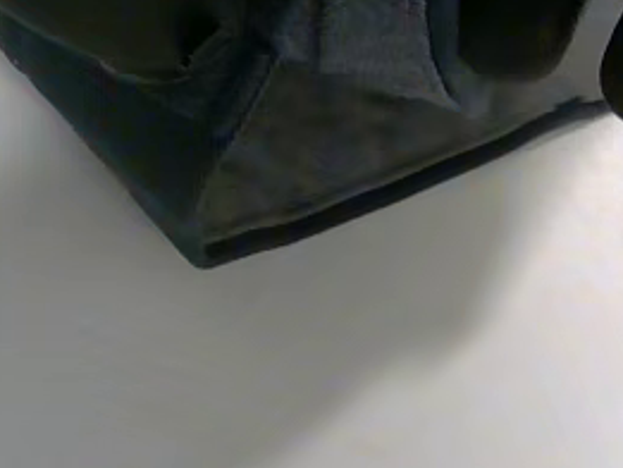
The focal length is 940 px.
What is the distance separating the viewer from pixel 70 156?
0.16m

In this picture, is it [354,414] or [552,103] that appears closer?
[354,414]

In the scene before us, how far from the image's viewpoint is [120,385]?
0.492 feet

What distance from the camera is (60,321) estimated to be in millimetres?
151

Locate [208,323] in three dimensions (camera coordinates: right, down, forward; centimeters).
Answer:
(-1.6, 1.4, 15.8)

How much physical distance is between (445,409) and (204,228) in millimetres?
52

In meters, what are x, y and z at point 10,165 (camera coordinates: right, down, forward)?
(-0.049, -0.012, 0.159)

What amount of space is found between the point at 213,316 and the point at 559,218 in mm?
78

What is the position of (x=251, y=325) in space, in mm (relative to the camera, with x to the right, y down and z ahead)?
(-10, 15, 161)

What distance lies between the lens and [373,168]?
178mm

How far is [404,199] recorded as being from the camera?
0.597ft

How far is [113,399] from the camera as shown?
0.15 meters

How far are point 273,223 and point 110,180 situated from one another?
0.095 ft

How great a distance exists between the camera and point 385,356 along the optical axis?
167 millimetres

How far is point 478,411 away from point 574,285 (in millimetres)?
37

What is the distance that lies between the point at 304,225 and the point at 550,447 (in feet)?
0.19

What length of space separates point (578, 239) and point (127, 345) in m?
0.09

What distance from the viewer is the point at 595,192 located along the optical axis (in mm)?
201

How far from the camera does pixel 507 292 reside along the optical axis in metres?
0.18
